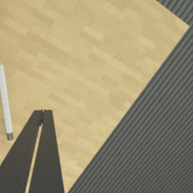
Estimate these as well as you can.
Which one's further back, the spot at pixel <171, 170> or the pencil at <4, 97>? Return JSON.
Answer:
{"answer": "spot at pixel <171, 170>"}
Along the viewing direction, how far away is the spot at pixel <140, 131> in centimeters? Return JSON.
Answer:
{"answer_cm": 115.2}
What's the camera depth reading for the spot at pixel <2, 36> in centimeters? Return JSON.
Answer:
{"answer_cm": 23.2}
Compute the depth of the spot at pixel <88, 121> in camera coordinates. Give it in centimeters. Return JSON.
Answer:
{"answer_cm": 31.0}
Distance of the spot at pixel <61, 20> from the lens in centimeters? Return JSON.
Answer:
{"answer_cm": 24.3}
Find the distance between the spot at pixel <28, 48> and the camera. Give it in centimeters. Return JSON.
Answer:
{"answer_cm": 24.6}
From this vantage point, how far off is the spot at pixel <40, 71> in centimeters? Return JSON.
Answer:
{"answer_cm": 26.1}
